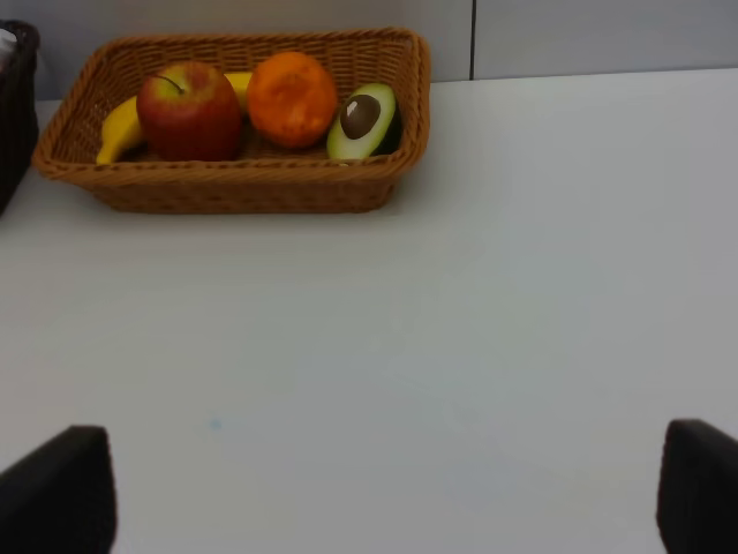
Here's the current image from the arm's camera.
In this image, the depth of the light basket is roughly 51.2 cm.
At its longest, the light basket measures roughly 29.3 cm.
